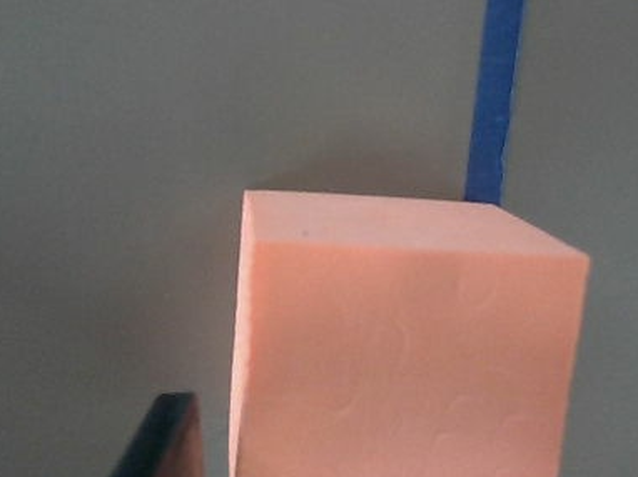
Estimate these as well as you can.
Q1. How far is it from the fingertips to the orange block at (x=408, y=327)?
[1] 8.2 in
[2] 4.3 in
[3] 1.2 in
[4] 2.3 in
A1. 3

